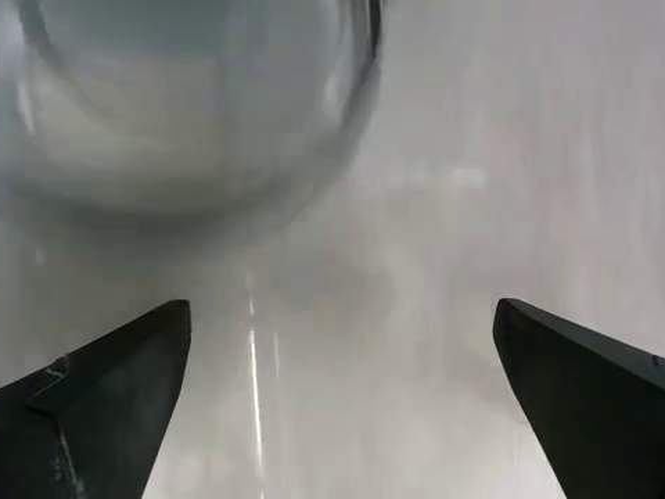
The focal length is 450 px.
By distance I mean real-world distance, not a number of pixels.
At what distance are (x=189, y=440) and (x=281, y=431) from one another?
26 millimetres

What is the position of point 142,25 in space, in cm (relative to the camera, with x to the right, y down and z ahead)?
(-4.6, -5.4, 10.6)

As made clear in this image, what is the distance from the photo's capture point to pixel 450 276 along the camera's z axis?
147 mm

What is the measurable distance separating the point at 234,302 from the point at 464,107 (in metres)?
0.094

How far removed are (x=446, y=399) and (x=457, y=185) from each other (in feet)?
0.230

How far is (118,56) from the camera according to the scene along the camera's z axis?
0.340ft

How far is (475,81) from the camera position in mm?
146

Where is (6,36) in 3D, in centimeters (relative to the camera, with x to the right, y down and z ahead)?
(-7.4, -4.8, 9.8)

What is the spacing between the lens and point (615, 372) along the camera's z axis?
73 millimetres

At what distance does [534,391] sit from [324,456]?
2.66 inches

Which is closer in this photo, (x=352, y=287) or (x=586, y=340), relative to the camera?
(x=586, y=340)

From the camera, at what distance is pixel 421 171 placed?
141 millimetres

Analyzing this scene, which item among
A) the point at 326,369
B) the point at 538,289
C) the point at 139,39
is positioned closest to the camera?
the point at 139,39

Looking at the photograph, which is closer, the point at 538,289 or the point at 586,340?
the point at 586,340

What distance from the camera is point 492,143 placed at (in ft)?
0.493

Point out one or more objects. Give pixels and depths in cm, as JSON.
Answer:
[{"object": "tin", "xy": [133, 96], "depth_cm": 10.6}]

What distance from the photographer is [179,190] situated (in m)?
0.114

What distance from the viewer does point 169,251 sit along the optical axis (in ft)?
0.374
